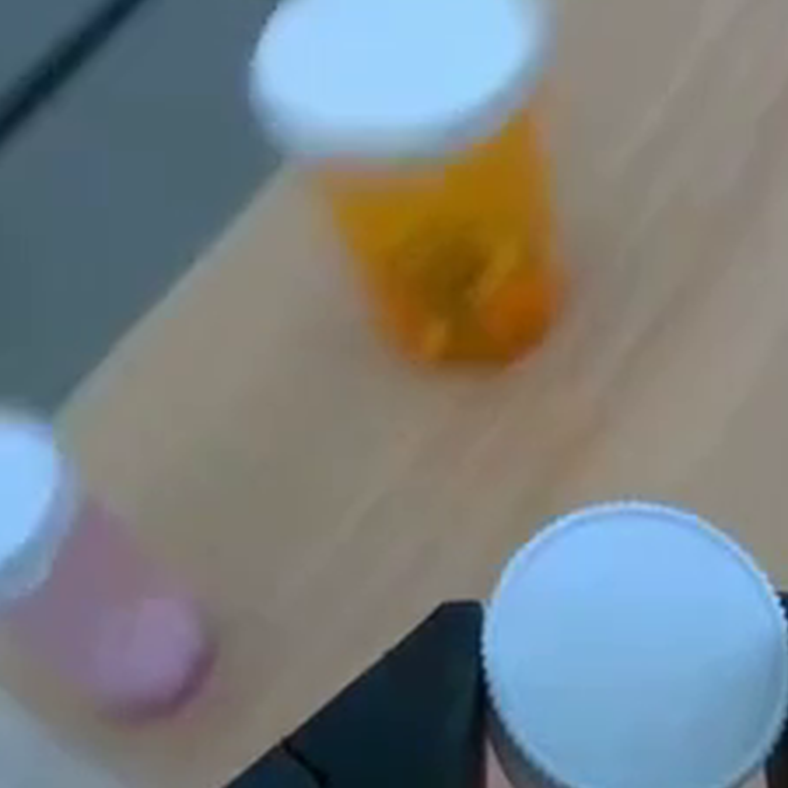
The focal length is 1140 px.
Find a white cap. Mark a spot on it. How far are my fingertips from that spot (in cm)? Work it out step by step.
Where the fingertips would meet: at (617, 654), depth ≈ 11.0 cm
White cap: at (404, 40), depth ≈ 17.7 cm
Ahead = object depth - fingertip depth = 17.7 - 11.0 = 6.7 cm
Right of the fingertips ≈ -2.7 cm
Down from the fingertips ≈ -8.4 cm
Total distance = √(ahead² + right² + down²) = √(6.7² + (-2.7)² + (-8.4)²) = 11.1 cm
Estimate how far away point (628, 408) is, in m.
0.215
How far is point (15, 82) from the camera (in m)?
1.908
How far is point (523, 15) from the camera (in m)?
0.176
